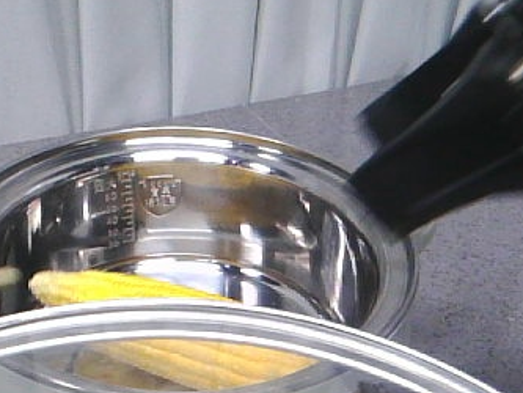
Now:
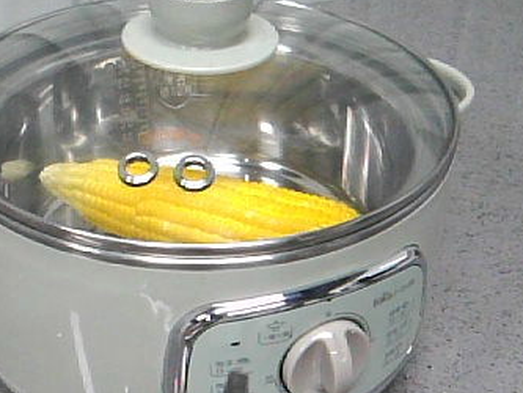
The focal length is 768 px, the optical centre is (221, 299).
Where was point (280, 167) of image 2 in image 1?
[260, 274]
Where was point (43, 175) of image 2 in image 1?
[32, 283]
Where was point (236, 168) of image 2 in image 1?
[218, 274]
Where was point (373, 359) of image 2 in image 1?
out of view
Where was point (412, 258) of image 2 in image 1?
hidden
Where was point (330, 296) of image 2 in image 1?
out of view
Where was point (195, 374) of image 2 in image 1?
out of view
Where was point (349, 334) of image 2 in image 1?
out of view
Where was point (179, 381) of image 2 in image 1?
out of view
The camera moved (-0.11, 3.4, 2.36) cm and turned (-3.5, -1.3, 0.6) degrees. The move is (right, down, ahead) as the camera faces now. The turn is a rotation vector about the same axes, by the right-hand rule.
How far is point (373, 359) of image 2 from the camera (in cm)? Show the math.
Match in image 1: out of view, so can't triangulate
Depth by eye ≈ 32.8 cm
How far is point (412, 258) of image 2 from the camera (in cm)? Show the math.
Match in image 1: hidden, so can't triangulate
Depth by eye ≈ 31.4 cm
